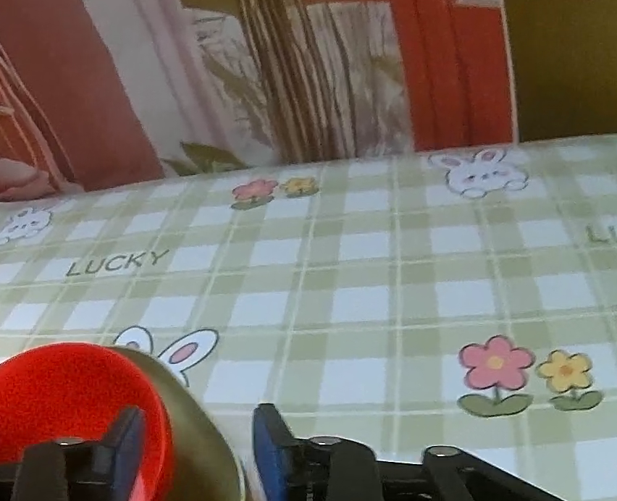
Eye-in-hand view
**Question:** Estimate the distance from the camera to point <531, 106>.
1) 0.498 m
2) 0.131 m
3) 0.256 m
4) 0.971 m
**Answer:** 1) 0.498 m

**Question:** Which object, the backdrop at <6, 0> or point <431, 254>, has more distance to the camera?
1) the backdrop at <6, 0>
2) point <431, 254>
**Answer:** 1) the backdrop at <6, 0>

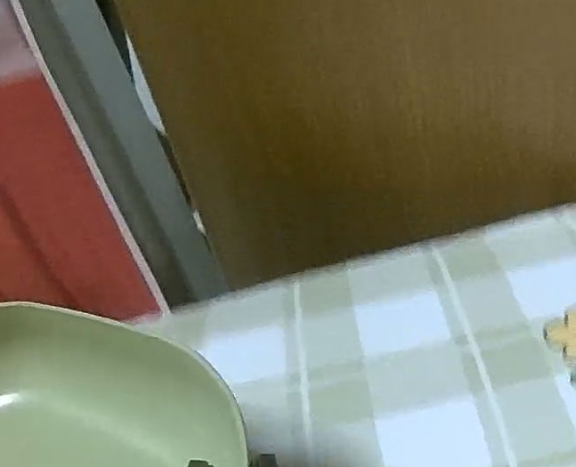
**Question:** Estimate the distance from the camera to point <315, 245>.
1) 0.076 m
2) 0.332 m
3) 0.159 m
4) 0.037 m
**Answer:** 2) 0.332 m

**Question:** Which object, point <378, 76> or point <44, 422>, has more distance to the camera?
1) point <378, 76>
2) point <44, 422>
**Answer:** 1) point <378, 76>

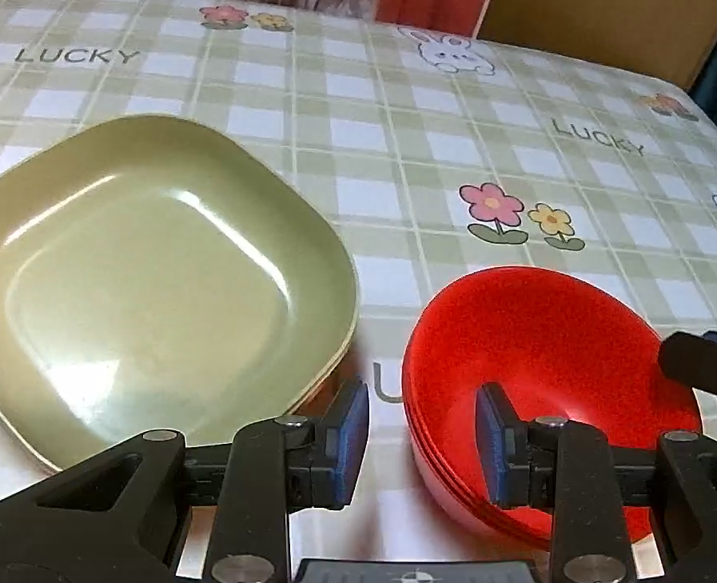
**Question:** Estimate the distance from the camera to point <248, 300>.
1) 0.666 m
2) 0.142 m
3) 0.398 m
4) 0.238 m
**Answer:** 4) 0.238 m

**Question:** Which object, point <674, 284> or point <213, 210>, has more distance to the camera?
1) point <213, 210>
2) point <674, 284>
**Answer:** 2) point <674, 284>

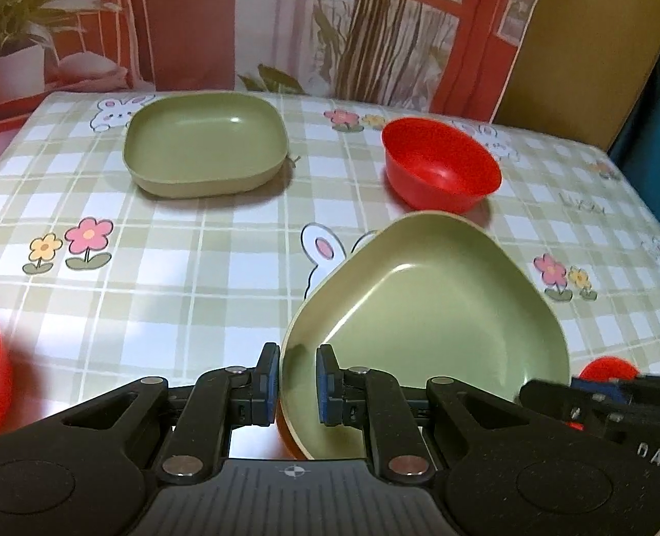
**Question:** Estimate the distance from the camera to point <133, 158>.
1) 0.296 m
2) 0.195 m
3) 0.450 m
4) 0.685 m
**Answer:** 1) 0.296 m

**Question:** Which object, the table at <179, 284> or the green square plate at <431, 305>, has more distance to the camera?
1) the green square plate
2) the table
**Answer:** 2) the table

